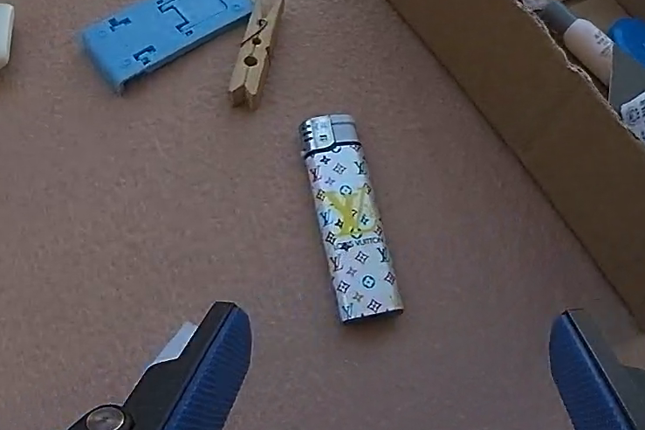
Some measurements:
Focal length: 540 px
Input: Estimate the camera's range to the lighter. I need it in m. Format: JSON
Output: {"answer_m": 0.192}
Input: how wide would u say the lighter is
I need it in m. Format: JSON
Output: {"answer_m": 0.021}
